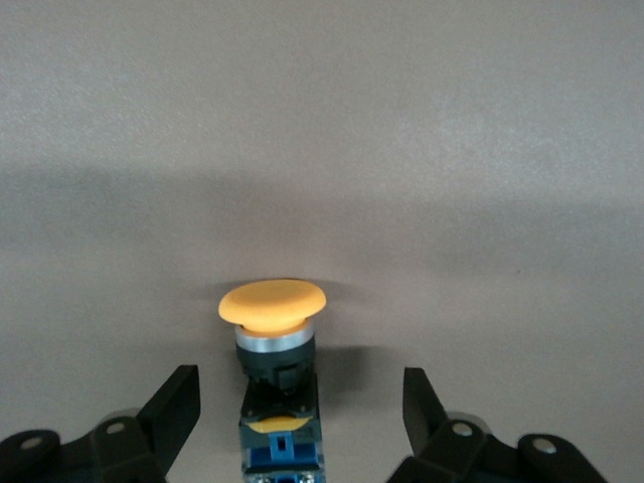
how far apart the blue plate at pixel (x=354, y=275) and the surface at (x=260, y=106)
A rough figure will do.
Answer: I can't spot any blue plate.
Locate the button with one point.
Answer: (x=273, y=347)
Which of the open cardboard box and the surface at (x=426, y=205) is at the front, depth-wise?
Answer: I don't see the open cardboard box anywhere in the frame.
